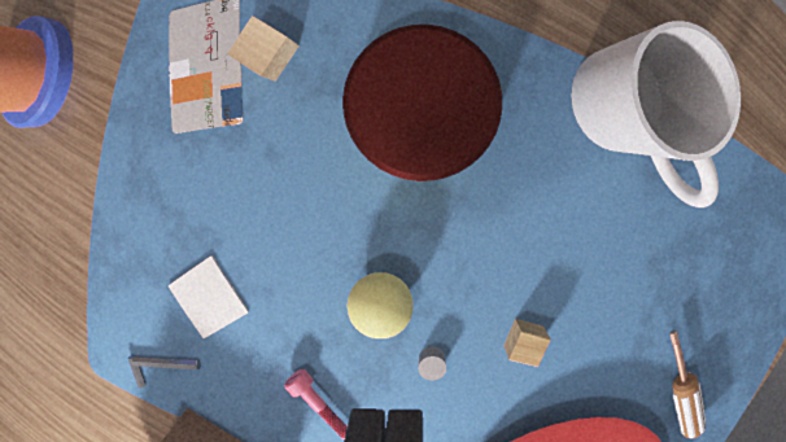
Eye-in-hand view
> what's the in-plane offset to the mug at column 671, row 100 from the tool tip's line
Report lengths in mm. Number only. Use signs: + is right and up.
(+169, +123)
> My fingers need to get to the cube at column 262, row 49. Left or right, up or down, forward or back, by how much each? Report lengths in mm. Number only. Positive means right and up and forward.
(-77, +144, +124)
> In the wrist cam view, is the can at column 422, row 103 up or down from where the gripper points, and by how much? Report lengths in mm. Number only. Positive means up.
+110
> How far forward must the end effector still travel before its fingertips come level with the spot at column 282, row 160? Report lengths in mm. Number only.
150
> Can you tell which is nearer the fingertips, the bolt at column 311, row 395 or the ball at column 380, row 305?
ball
